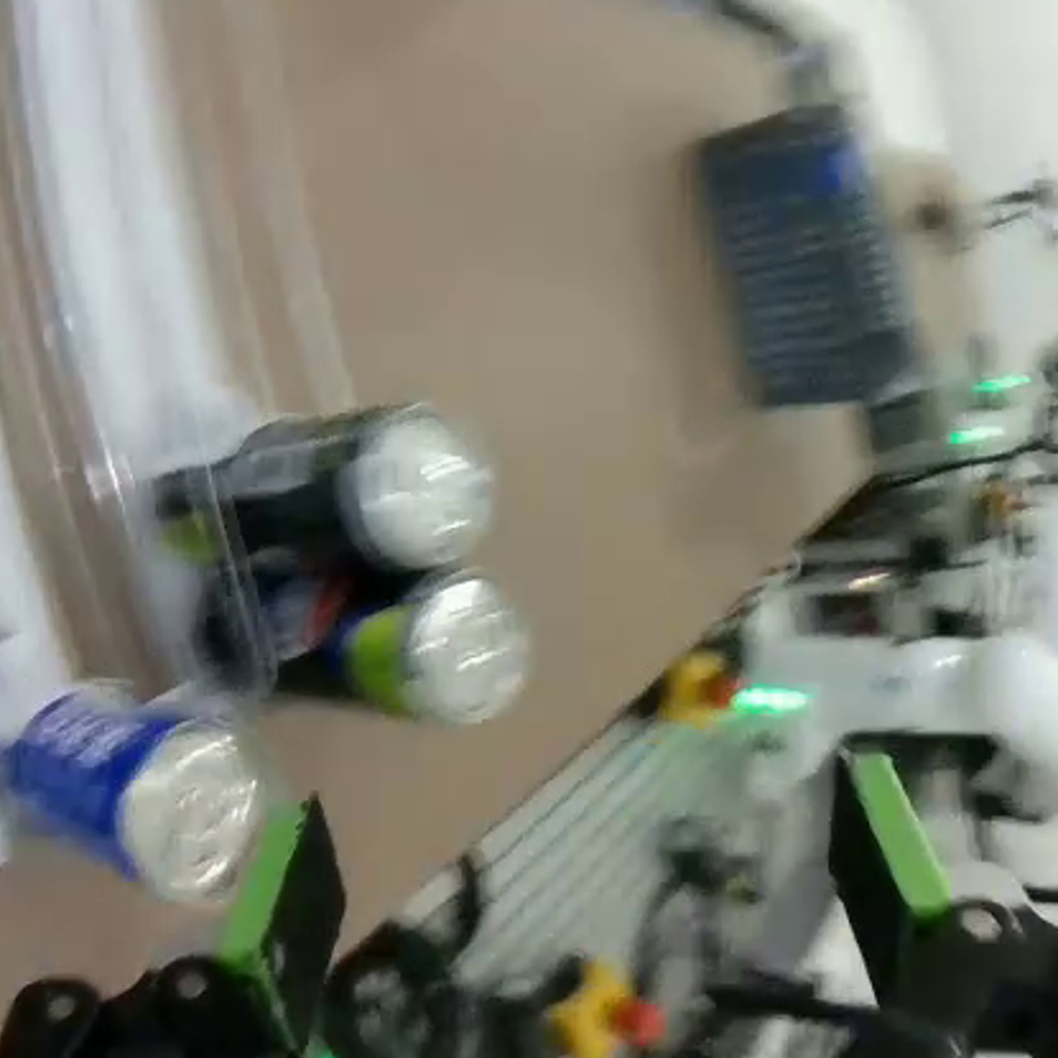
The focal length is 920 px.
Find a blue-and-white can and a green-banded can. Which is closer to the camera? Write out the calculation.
Blue-and-white can: at (154, 789), depth: about 21.9 cm
Green-banded can: at (376, 488), depth: about 28.8 cm
Compare the depths: 21.9 < 28.8
Answer: blue-and-white can
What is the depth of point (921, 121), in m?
3.126
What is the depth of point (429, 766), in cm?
50.5
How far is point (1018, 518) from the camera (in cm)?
276.5
